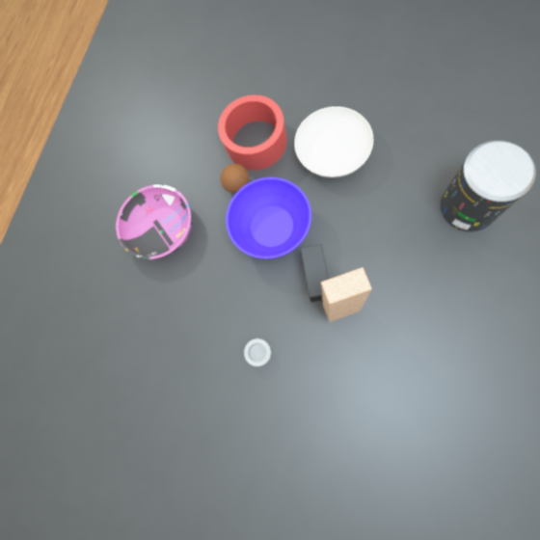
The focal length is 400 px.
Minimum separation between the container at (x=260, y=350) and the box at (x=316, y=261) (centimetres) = 8.1
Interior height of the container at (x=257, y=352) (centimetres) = 1.1
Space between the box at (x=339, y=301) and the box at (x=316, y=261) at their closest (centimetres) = 0.6
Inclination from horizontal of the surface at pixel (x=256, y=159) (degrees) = 90
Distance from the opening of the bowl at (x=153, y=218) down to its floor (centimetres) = 2.7
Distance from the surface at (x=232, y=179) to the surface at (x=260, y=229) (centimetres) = 8.0
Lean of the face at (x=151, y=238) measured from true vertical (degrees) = 90
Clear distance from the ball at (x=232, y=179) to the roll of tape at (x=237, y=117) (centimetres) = 0.7
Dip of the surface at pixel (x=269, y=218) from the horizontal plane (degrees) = 0
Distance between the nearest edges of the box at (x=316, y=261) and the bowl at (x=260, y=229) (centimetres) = 0.5
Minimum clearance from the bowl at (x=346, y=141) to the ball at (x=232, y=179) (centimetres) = 7.6
